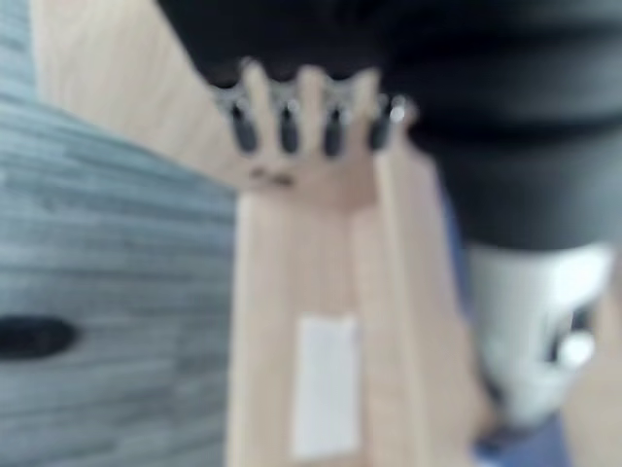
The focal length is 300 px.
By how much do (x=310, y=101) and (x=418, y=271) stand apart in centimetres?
23.4

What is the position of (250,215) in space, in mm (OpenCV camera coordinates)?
(-124, -66, 556)

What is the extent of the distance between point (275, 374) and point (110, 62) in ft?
1.609

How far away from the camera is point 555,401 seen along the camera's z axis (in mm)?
142

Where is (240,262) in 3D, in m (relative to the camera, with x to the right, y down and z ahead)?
(-0.139, 0.019, 0.545)

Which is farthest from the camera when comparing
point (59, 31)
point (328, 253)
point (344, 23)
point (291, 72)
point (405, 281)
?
point (328, 253)

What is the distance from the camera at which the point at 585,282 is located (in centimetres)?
10.3

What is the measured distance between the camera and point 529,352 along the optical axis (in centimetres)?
10.9

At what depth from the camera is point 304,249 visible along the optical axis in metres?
0.556

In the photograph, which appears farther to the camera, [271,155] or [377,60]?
[271,155]

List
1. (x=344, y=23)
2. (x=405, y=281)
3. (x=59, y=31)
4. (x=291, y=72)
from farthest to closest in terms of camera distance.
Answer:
(x=59, y=31)
(x=405, y=281)
(x=291, y=72)
(x=344, y=23)

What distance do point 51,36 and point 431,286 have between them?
20.32 inches

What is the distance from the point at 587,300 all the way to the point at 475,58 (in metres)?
0.095

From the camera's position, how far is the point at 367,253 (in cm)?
60.6

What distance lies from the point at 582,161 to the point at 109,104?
0.553m

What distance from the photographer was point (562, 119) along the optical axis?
6.9 cm

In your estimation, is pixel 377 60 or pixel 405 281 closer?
pixel 377 60

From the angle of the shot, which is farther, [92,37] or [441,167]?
[92,37]

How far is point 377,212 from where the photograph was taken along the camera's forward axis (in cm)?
60.9

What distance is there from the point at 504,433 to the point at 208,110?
0.500 meters

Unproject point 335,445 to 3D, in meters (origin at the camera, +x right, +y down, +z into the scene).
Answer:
(0.031, 0.334, 0.529)

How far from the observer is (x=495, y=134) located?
7.7 cm

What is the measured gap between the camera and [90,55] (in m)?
0.370
